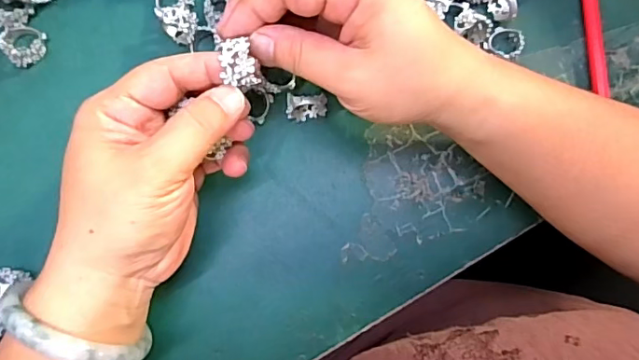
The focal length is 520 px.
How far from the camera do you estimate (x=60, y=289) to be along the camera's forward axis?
22.2cm

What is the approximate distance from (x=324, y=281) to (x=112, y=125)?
0.477 feet

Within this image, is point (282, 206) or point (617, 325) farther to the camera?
point (282, 206)

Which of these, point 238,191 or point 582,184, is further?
point 238,191

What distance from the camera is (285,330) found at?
0.300 meters

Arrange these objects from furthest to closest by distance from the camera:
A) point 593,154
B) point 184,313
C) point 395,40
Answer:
point 184,313 > point 593,154 > point 395,40

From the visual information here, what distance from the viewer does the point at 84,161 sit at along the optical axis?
0.221 metres

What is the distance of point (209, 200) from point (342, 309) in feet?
0.325

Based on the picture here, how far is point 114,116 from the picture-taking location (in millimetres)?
229

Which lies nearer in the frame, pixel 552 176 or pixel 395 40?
pixel 395 40

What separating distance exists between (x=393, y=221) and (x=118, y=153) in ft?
0.521

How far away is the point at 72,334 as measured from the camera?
225 millimetres

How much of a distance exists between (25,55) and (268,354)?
22.1 centimetres

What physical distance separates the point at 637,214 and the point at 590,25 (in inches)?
5.07

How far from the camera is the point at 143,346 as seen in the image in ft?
0.818

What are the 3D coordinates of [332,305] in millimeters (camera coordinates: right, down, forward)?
(8, 72, 302)

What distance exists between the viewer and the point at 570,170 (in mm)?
251

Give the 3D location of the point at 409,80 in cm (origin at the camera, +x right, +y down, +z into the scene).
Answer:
(4.0, -4.4, 22.4)

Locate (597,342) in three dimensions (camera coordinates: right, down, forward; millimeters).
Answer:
(117, 68, 218)

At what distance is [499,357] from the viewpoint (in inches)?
8.85

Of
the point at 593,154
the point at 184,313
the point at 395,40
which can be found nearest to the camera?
the point at 395,40

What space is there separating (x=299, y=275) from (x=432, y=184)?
9.5 centimetres

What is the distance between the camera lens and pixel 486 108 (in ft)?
0.778
